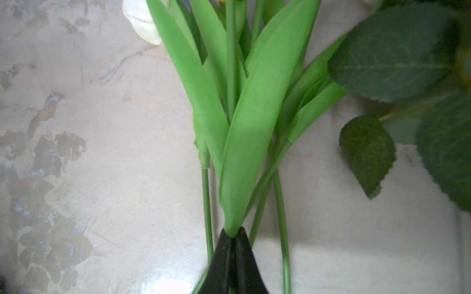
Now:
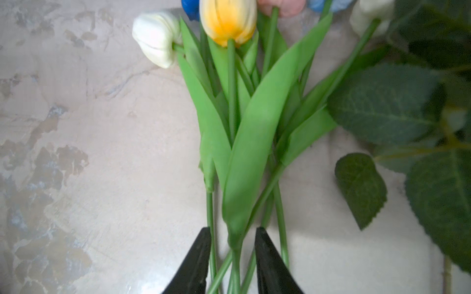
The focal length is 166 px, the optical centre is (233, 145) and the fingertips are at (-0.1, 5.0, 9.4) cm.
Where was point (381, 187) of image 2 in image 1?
[389, 146]
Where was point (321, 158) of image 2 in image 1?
[324, 130]
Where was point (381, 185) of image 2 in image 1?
[389, 143]
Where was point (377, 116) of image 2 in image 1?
[382, 68]
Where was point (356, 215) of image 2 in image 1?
[363, 183]
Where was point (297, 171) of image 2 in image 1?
[297, 144]
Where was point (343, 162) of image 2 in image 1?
[347, 129]
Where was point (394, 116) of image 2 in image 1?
[401, 64]
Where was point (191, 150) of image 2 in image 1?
[187, 129]
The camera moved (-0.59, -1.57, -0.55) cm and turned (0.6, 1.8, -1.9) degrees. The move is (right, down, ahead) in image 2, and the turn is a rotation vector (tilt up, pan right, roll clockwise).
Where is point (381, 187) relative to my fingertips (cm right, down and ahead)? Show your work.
Match in image 1: (389, 146)
Lens distortion: small
Without the rotation = (389, 146) rotated by (-0.6, -1.8, 1.9) degrees = (379, 153)
Shift in y = 153 - 187 = -34 px
Pixels from centre = 153 - 145 = 8 px
Depth = (focal length * move down - pixels from centre * move ahead) / shift = (166 * (-1.57) - 8 * (-0.55)) / (-34) = (-260.62 - (-4.4)) / (-34) = -256.22 / (-34) = 7.5 cm
Right of the camera = (x - centre x) * depth / focal length = (381 - 233) * 7.5 / 166 = 6.7 cm
Down from the camera = (y - centre y) * depth / focal length = (187 - 145) * 7.5 / 166 = 1.9 cm
From the fingertips = (right, down, depth) - fingertips = (6.7, 1.9, 7.5) - (-0.1, 5.0, 9.4) = (6.8, -3.1, -1.9) cm
Would the fingertips close on that exact spot? no
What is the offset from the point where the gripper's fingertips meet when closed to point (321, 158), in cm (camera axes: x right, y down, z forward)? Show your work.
Match in image 1: (324, 130)
Lens distortion: small
Without the rotation = (324, 130) rotated by (-0.6, -1.8, 1.9) degrees = (318, 135)
Shift in y = 135 - 158 = -23 px
Pixels from centre = 135 - 145 = -10 px
Depth = (focal length * move down - pixels from centre * move ahead) / shift = (166 * (-1.57) - (-10) * (-0.55)) / (-23) = (-260.62 - 5.5) / (-23) = -266.12 / (-23) = 11.6 cm
Right of the camera = (x - centre x) * depth / focal length = (321 - 233) * 11.6 / 166 = 6.1 cm
Down from the camera = (y - centre y) * depth / focal length = (158 - 145) * 11.6 / 166 = 0.9 cm
From the fingertips = (right, down, depth) - fingertips = (6.1, 0.9, 11.6) - (-0.1, 5.0, 9.4) = (6.2, -4.1, 2.2) cm
Would the fingertips close on that exact spot? no
